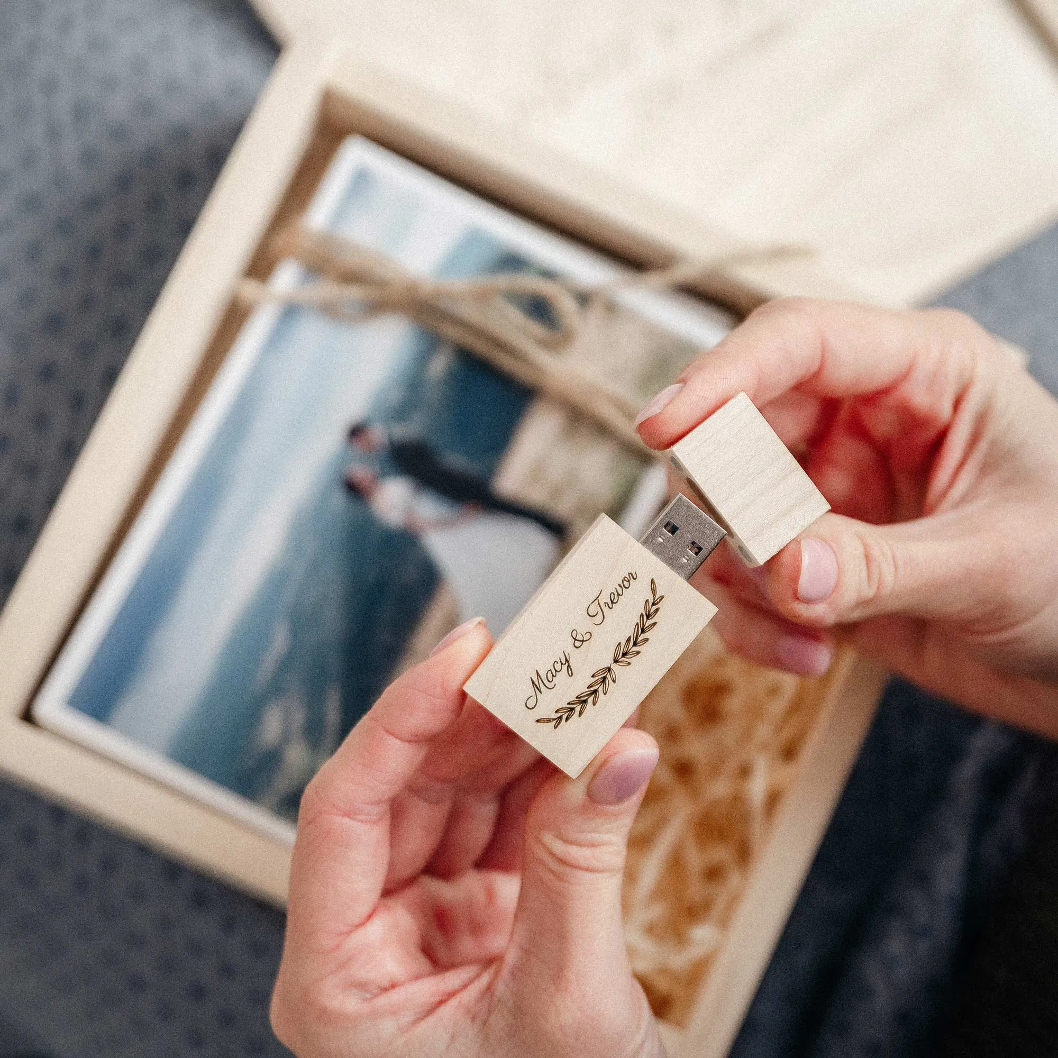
Q1. Find the distance between the printed photograph near (355,502) and the camera.
1. 6 centimeters
2. 14 centimeters
3. 29 centimeters
4. 61 centimeters
A1. 3. 29 centimeters

Q2. Can you see whether the jute twine knot near (483,311) or the wooden usb flash drive near (641,590) is farther from the camera?
1. the jute twine knot
2. the wooden usb flash drive
A2. 1. the jute twine knot

Q3. Is the separation between the wooden usb cap near (747,480) and the camera under 9 centimeters?
1. Yes
2. No
A3. 2. No

Q4. From the camera's viewpoint, is the surface at (829,224) closer in than the surface at (501,332)?
1. Yes
2. No
A4. 2. No

Q5. Work out how far the surface at (892,845) is from the camera's viewpoint.
1. 36 centimeters
2. 24 centimeters
A5. 1. 36 centimeters

